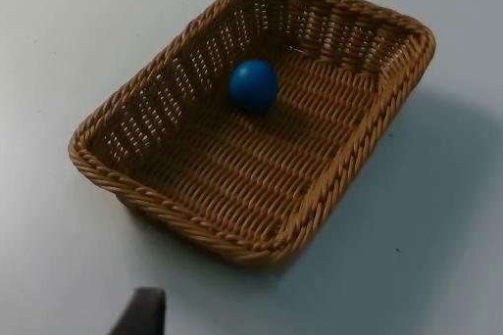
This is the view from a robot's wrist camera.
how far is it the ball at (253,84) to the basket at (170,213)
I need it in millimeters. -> 155 mm.
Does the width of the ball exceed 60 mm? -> No.
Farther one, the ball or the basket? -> The ball.
